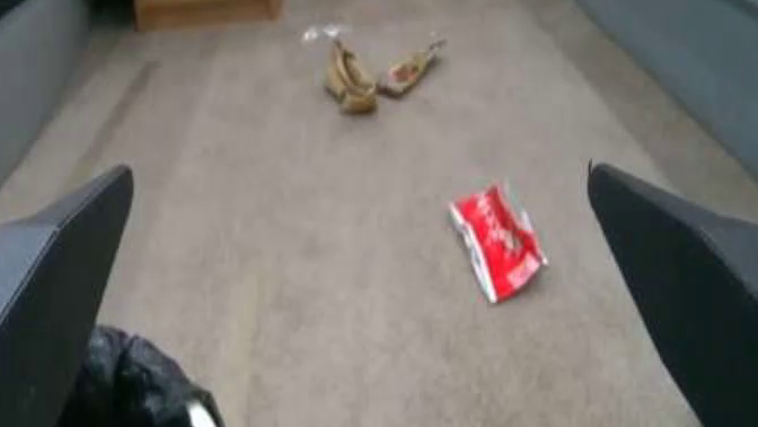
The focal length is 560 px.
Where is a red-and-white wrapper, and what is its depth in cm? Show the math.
Pixel: (498, 233)
Edge pixels: (480, 194), (520, 290)
Apparent size = √((520 - 480)² + (290 - 194)²) = 104 px
Physical size ≈ 14.5 cm
Depth = focal length · physical size / apparent size = 560 · 14.5 / 104 = 78.1 cm
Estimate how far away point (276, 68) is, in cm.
129.6
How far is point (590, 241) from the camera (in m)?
0.740
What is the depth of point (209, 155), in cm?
101.3
